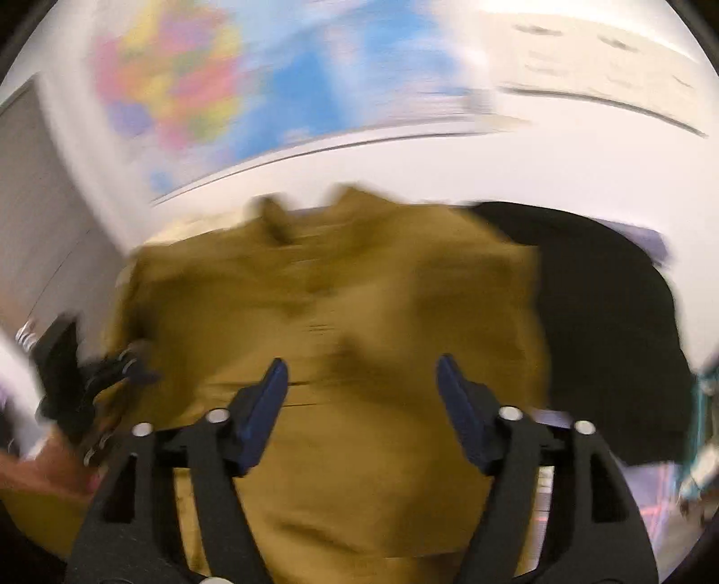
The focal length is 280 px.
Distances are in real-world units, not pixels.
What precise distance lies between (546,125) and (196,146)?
522 millimetres

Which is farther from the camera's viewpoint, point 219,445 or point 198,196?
point 198,196

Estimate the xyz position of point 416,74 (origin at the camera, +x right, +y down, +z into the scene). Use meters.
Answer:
(0.051, -0.200, 0.192)

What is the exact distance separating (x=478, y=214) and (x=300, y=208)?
0.257 m

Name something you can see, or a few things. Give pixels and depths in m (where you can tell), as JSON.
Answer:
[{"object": "black garment", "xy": [606, 324]}, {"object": "colourful wall map", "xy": [215, 76], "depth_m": 0.258}]

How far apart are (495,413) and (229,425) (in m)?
0.081

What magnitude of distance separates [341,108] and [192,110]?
0.942ft

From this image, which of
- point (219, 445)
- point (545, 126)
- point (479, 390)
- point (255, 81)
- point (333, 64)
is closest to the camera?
point (219, 445)

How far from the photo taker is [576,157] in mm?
173

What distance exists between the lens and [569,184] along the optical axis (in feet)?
0.642

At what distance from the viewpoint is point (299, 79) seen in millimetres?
237

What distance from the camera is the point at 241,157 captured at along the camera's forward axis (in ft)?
1.205

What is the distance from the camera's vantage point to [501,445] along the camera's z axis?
61mm

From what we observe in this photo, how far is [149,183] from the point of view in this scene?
0.557m

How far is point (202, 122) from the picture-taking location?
33.5cm

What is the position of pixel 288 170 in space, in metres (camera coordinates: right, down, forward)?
(-0.101, -0.171, 0.352)

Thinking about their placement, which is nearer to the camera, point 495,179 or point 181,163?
point 495,179

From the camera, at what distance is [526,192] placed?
228 millimetres
